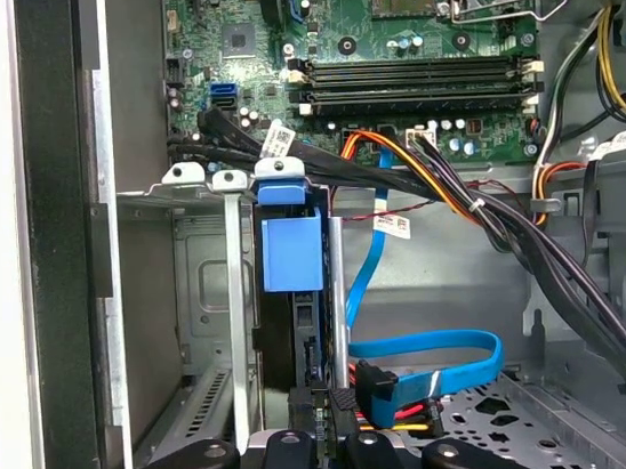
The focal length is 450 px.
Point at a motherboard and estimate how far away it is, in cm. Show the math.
Pixel: (321, 46)
Endpoints: (167, 59), (536, 59)
Size in the image = 536 - 167 = 369 px
Real size: about 23.8 cm
Depth = focal length * real size / size in the image = 450 * 23.8 / 369 = 29.0 cm
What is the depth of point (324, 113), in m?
0.291
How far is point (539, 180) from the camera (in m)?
0.283
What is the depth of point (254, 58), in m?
0.301
